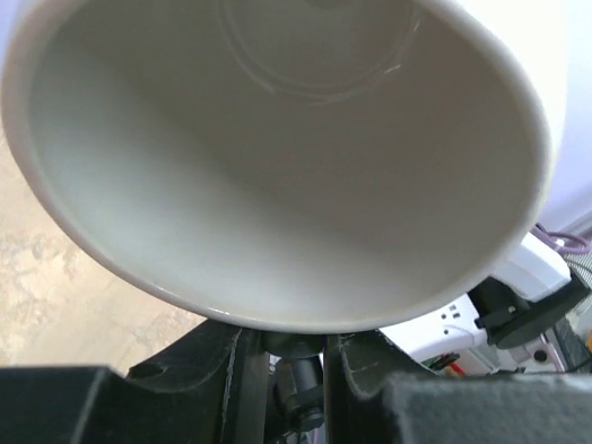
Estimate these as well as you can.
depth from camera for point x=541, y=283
around 44.5 centimetres
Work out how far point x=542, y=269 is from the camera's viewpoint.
around 43.1 centimetres
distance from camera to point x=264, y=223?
around 10.5 centimetres
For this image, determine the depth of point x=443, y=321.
around 51.7 centimetres
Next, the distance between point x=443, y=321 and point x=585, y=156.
around 39.0 centimetres
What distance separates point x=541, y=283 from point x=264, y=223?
around 43.5 centimetres
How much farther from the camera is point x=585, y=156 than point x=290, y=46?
around 54.8 centimetres
